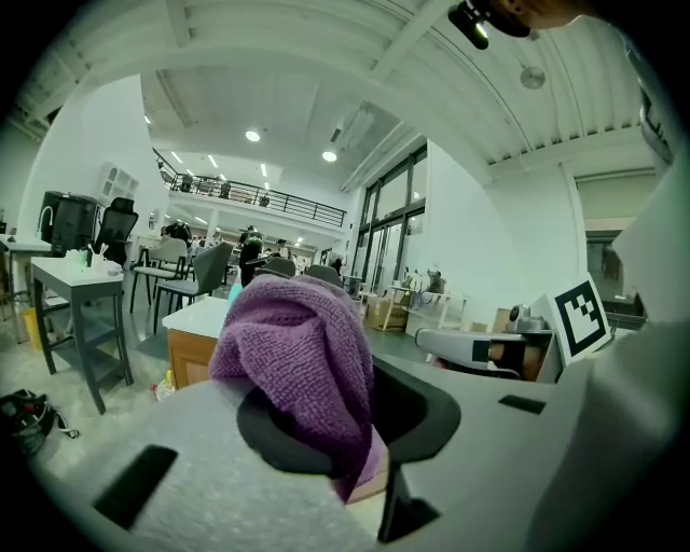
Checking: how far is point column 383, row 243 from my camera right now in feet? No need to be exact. 15
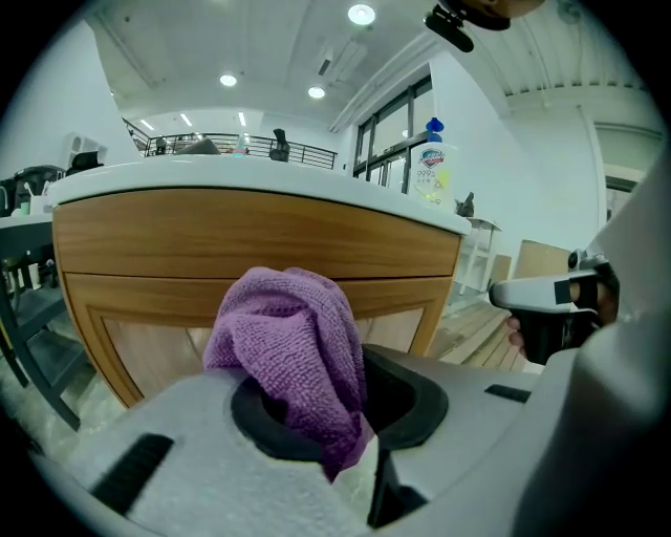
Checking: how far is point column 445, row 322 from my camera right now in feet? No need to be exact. 3
